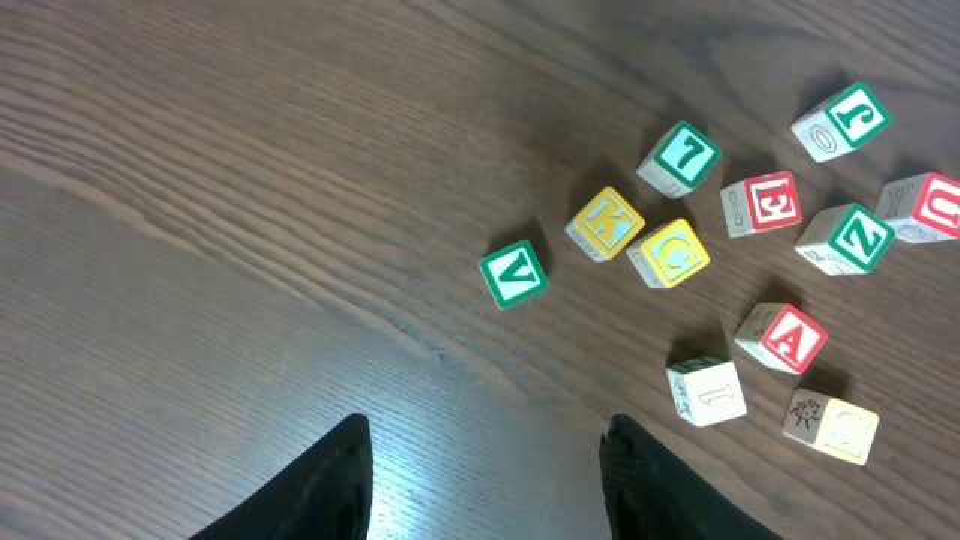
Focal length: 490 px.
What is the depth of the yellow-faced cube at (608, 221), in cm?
26.9
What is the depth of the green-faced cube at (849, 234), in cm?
26.8
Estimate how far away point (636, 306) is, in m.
0.299
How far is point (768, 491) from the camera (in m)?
0.294
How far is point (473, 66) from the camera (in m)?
0.307
